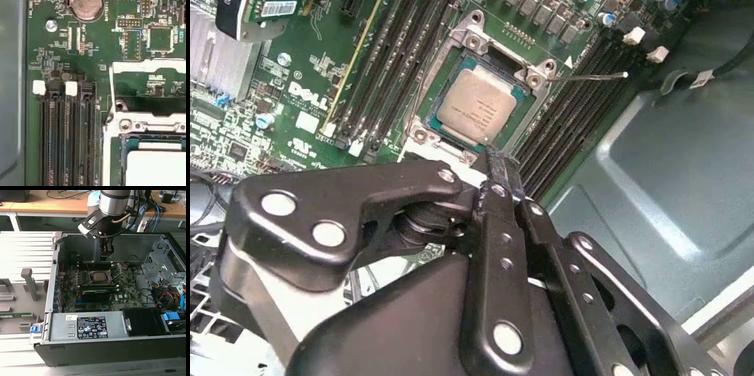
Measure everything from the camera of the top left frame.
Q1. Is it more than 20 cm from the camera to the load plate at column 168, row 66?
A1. Yes

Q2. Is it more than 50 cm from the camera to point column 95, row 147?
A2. No

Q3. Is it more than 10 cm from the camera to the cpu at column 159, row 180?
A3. Yes

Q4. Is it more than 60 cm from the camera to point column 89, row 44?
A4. No

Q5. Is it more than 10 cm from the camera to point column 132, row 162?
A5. Yes

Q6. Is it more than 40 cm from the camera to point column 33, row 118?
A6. No

